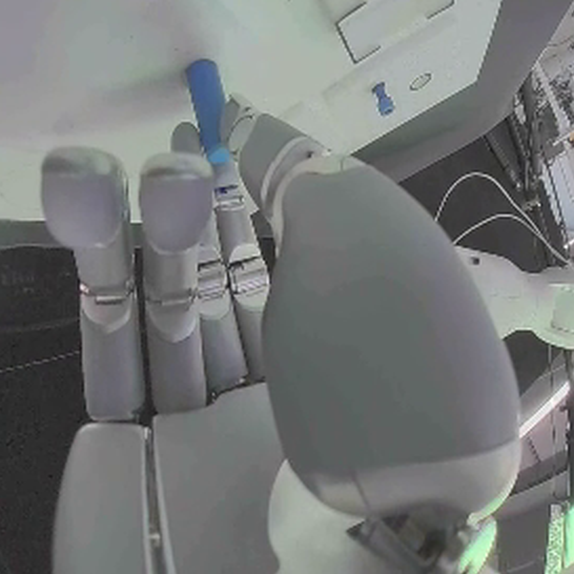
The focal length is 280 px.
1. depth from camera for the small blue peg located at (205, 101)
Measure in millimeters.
114 millimeters
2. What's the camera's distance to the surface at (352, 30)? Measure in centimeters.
11.2 centimeters
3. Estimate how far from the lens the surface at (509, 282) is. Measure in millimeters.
366 millimeters
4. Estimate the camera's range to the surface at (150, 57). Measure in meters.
0.107 meters
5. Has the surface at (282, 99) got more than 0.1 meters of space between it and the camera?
yes
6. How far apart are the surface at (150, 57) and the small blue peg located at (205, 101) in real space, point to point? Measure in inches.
1.4 inches
